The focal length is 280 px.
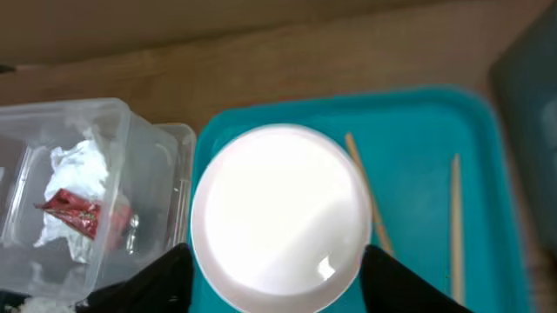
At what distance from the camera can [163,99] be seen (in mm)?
392

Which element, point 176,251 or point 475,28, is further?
point 475,28

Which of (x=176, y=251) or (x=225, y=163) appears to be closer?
(x=176, y=251)

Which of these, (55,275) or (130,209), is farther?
(55,275)

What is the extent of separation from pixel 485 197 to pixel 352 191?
0.367ft

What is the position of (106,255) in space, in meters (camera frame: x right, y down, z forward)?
(-0.146, 0.086, 0.241)

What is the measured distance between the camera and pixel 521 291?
212mm

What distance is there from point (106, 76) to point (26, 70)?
219mm

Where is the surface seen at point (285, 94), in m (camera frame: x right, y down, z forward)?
(0.011, -0.072, 0.334)

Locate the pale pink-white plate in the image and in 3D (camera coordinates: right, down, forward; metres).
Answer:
(278, 216), at (0.003, 0.064, 0.295)

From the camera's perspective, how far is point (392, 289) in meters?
0.07

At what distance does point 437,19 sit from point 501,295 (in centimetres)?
26.7

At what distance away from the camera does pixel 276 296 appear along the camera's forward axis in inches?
10.79

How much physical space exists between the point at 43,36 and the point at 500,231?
2.043ft

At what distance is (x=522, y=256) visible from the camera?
0.720 ft

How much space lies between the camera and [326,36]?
336 millimetres

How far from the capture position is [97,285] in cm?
23.7

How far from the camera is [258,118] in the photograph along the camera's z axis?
331mm
